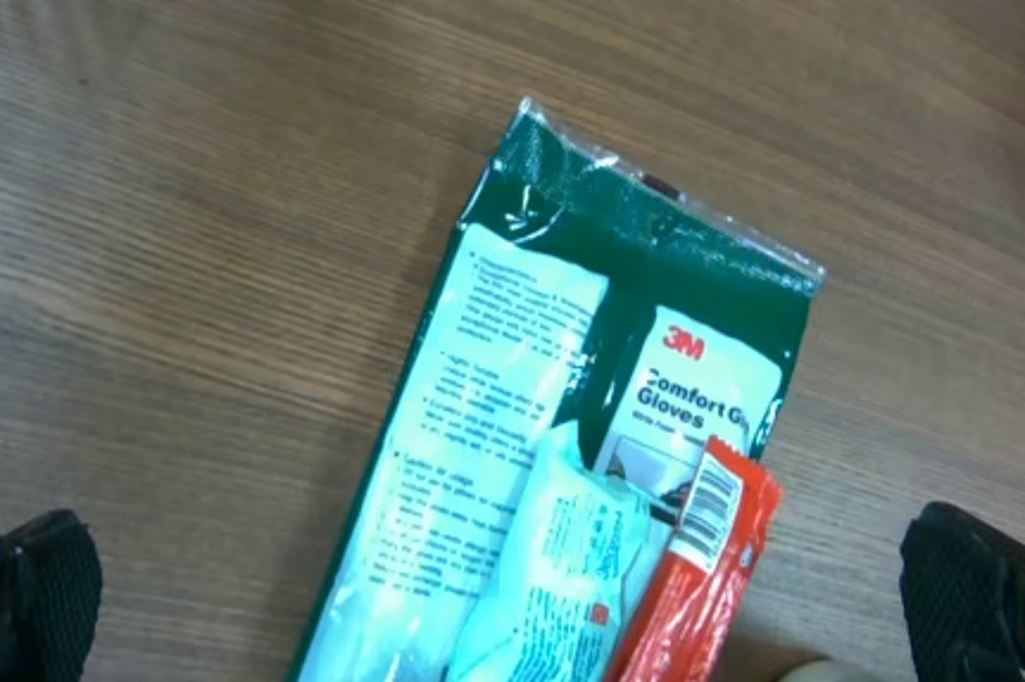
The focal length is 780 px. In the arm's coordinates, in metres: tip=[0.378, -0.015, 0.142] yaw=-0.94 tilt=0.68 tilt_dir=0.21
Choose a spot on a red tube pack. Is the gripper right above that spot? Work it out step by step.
Red tube pack: pixel (686, 611)
Where the gripper would land: (340, 460)
Offset right in the picture ≈ 0.093 m
Offset up in the picture ≈ -0.039 m
Picture right, in the arm's axes = (cos(yaw), sin(yaw)) = (cos(-0.94), sin(-0.94)) = (0.590, -0.808)
Picture up, in the arm's axes = (-sin(yaw), cos(yaw)) = (0.808, 0.590)
Move = offset right * picture right + offset up * picture up = 0.093 * (0.590, -0.808) + (-0.039) * (0.808, 0.590) = (0.023, -0.098) m
Target = tip + move = (0.378, -0.015) + (0.023, -0.098) = (0.401, -0.113) m
Distance to move = sqrt(0.023^2 + (-0.098)^2) = 0.101 m
Lined up (within 0.02 m)? 0.101 >= 0.02, so no
